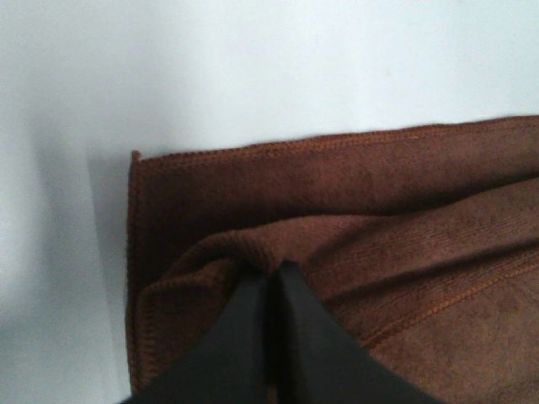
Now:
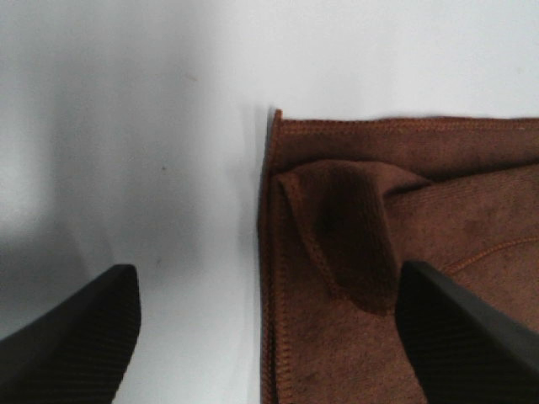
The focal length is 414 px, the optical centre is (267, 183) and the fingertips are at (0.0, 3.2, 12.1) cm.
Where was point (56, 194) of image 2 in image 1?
out of view
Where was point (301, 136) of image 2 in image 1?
[159, 176]
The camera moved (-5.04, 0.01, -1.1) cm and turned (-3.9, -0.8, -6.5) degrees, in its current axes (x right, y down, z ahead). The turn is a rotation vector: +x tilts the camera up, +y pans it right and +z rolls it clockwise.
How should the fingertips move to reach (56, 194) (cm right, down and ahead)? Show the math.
Same point in image 1: out of view, so can't triangulate
Estimated depth ≈ 12.6 cm
Right of the camera = (x - centre x) × depth / focal length = (56 - 267) × 12.6 / 414 = -6.4 cm
Down from the camera = (y - centre y) × depth / focal length = (194 - 183) × 12.6 / 414 = 0.3 cm
From the fingertips = (right, down, depth) - fingertips = (-6.4, 0.3, 12.6) - (0.0, 3.2, 12.1) = (-6.4, -2.9, 0.5) cm
Would closing now pinch that exact spot? no
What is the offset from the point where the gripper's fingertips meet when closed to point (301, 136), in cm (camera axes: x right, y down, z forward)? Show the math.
Same point in image 1: (159, 176)
Lens distortion: small
With the camera's turn undone = (159, 176) rotated by (3.9, 0.8, 6.5) degrees = (168, 136)
Parallax in x = 168 - 301 = -133 px
Pixels from centre = 168 - 267 = -99 px
Depth = (focal length × move right - pixels from centre × move ahead) / parallax = (414 × (-5.04) - (-99) × (-1.1)) / (-133) = (-2086.56 - 108.9) / (-133) = -2195.46 / (-133) = 16.5 cm
Right of the camera = (x - centre x) × depth / focal length = (301 - 267) × 16.5 / 414 = 1.4 cm
Down from the camera = (y - centre y) × depth / focal length = (136 - 183) × 16.5 / 414 = -1.9 cm
From the fingertips = (right, down, depth) - fingertips = (1.4, -1.9, 16.5) - (0.0, 3.2, 12.1) = (1.4, -5.1, 4.4) cm
Would closing now pinch that exact spot? no
